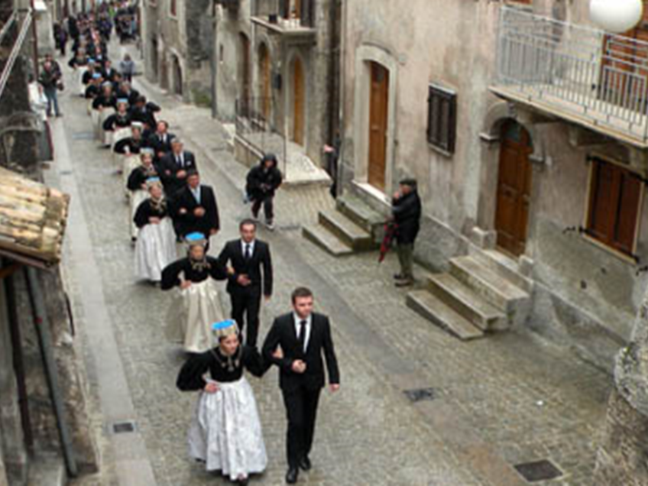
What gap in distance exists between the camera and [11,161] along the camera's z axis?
9.70 metres

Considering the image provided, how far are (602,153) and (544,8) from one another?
208cm

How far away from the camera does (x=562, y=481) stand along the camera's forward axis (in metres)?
9.66

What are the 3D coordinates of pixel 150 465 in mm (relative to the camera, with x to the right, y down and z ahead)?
(-1599, 2051, 9842)

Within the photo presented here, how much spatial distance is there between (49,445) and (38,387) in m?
0.57

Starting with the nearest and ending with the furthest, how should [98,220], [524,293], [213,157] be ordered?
1. [524,293]
2. [98,220]
3. [213,157]

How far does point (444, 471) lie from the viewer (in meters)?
9.83

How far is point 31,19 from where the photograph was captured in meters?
11.1

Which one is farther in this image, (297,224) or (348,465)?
(297,224)

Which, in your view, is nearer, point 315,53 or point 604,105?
point 604,105

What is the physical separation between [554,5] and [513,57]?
2.49ft

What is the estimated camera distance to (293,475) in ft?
31.2

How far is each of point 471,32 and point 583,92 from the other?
274 centimetres

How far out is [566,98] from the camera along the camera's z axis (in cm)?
1126

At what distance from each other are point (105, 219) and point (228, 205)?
2.33 m

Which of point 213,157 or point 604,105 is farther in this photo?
point 213,157

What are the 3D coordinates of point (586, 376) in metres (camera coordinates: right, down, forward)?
(2.96, 1.50, 11.82)

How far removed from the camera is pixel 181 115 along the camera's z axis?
101ft

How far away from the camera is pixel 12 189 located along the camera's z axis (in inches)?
339

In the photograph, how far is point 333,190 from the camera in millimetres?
19356

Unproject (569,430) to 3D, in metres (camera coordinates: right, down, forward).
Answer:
(2.47, 1.89, 10.57)

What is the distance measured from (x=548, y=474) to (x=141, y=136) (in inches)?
431

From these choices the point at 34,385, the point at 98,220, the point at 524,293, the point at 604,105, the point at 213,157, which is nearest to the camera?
the point at 34,385
